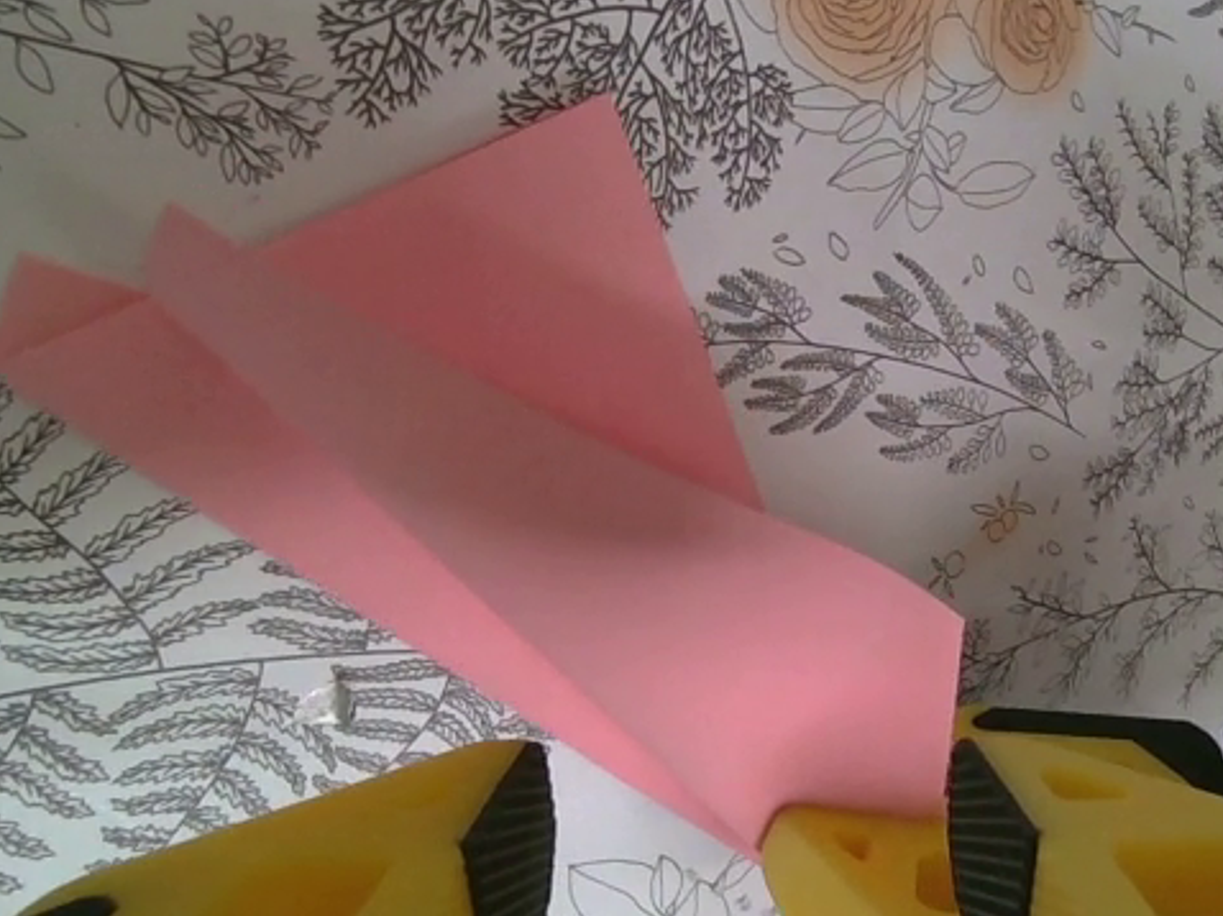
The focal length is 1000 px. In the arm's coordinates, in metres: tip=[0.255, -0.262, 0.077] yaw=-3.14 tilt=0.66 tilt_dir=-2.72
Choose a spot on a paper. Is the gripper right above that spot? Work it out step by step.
Paper: at (492, 469)
Going straight down, the gripper lands at: (504, 594)
Error right in the image ≈ 0.000 m
Error up in the image ≈ 0.018 m
Image right, in the arm's axes = (cos(yaw), sin(yaw)) = (cos(-3.14), sin(-3.14)) = (-1.000, -0.002)
Image up, in the arm's axes = (-sin(yaw), cos(yaw)) = (0.002, -1.000)
Move = error right * image right + error up * image up = 0.000 * (-1.000, -0.002) + 0.018 * (0.002, -1.000) = (0.000, -0.018) m
Goal = tip + move = (0.255, -0.262) + (0.000, -0.018) = (0.255, -0.280) m
Distance to move = sqrt(0.000^2 + (-0.018)^2) = 0.018 m
Lined up (within 0.02 m)? 0.018 < 0.02, so yes
